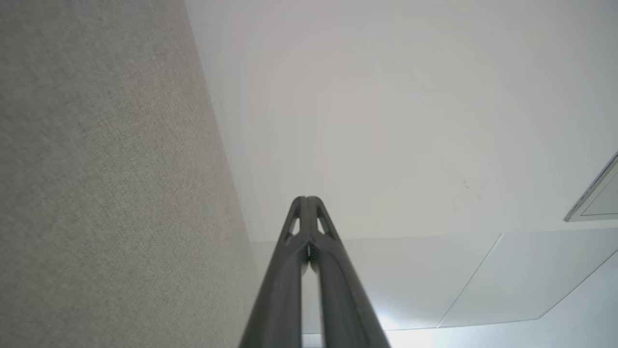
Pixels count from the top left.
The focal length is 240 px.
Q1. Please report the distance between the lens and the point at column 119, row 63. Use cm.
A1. 19.2

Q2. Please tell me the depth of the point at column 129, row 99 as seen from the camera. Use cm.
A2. 20.1

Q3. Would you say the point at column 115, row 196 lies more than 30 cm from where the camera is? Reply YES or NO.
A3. NO

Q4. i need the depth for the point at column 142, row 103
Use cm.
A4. 21.7

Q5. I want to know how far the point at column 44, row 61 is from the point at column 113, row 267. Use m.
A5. 0.146

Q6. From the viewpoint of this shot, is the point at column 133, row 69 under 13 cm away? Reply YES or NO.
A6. NO

